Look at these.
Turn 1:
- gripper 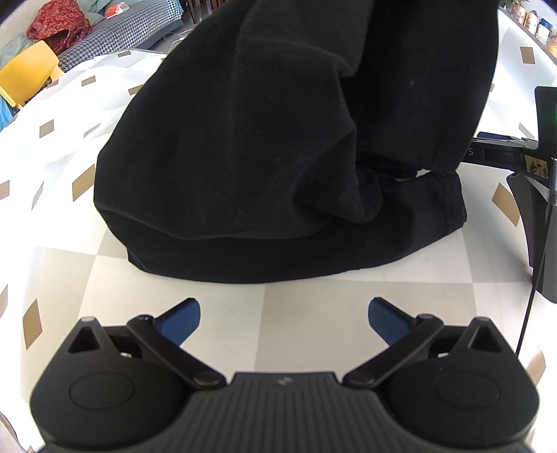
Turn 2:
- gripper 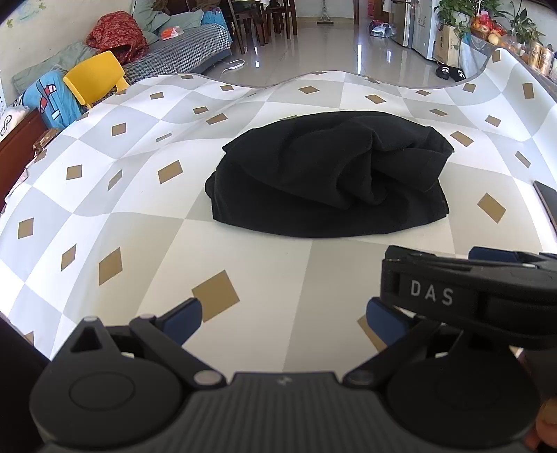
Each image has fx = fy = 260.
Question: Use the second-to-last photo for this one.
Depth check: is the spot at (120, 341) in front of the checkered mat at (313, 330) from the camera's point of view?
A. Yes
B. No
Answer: A

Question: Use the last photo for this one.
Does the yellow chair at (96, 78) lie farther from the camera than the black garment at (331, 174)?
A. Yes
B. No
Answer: A

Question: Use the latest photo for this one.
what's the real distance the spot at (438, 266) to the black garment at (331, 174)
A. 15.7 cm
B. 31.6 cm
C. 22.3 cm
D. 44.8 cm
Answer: A

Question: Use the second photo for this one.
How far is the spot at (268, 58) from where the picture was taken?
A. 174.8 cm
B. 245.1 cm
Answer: A

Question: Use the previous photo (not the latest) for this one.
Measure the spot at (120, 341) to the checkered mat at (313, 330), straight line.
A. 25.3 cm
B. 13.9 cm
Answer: B

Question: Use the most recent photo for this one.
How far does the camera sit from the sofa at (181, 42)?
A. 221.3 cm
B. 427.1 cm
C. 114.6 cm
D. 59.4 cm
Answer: C

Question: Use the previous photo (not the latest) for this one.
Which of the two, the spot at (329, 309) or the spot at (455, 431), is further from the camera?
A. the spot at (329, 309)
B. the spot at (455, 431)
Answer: A

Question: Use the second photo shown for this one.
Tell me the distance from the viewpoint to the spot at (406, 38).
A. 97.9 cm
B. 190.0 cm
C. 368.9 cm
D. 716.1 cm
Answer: B

